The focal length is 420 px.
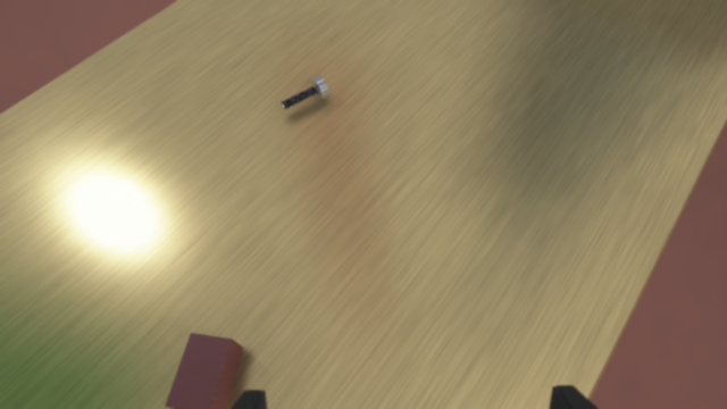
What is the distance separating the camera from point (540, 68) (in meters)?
0.38

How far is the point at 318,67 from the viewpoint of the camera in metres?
0.40

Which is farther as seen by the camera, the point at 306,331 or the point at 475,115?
the point at 475,115

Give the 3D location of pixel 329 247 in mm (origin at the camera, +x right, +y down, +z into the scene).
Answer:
(-24, 30, 301)

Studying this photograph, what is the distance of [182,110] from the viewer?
1.237 ft

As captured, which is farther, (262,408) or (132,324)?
(132,324)

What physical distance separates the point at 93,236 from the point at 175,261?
71 mm

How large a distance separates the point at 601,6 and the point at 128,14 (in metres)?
2.13

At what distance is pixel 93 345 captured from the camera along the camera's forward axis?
0.895ft

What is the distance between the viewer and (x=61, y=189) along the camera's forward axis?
1.112 ft

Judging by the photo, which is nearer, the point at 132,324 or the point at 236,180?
the point at 132,324

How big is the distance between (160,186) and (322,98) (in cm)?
15.2

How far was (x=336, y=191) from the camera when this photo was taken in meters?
0.33

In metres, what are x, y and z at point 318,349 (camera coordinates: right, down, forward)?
(-0.028, 0.091, 0.265)

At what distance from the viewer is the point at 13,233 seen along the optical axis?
0.32 m

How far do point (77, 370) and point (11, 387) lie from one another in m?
0.04

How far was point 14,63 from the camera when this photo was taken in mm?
1804
